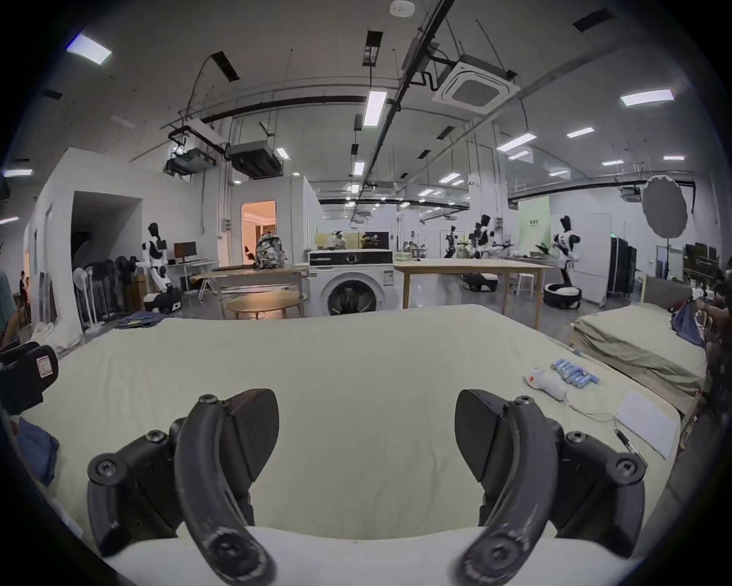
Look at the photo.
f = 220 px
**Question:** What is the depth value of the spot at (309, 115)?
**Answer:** 16.9 feet.

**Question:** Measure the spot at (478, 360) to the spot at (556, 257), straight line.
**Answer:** 12.6 feet.

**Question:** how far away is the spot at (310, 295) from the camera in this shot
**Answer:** 4.8 feet.

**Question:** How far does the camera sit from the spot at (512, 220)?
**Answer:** 18.6 feet.

